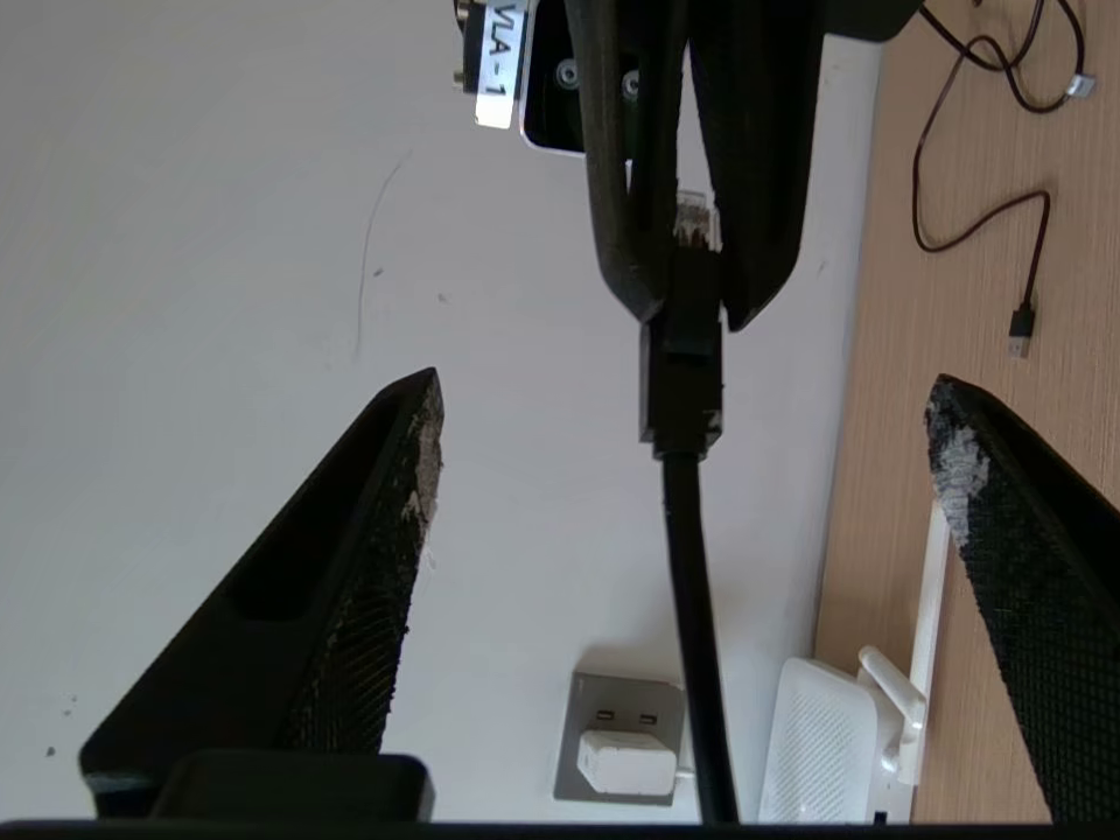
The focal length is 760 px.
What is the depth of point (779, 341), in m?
0.596
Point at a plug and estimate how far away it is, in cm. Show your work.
Location: (1021, 324)
Opposite edges: (1016, 357), (1026, 301)
Size in pixels = sqrt((1026 - 1016)^2 + (357 - 301)^2) = 57 px
Actual size: about 3.2 cm
Depth = focal length * actual size / size in pixels = 760 * 3.2 / 57 = 42.7 cm
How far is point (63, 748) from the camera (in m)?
0.466
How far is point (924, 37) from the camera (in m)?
0.579
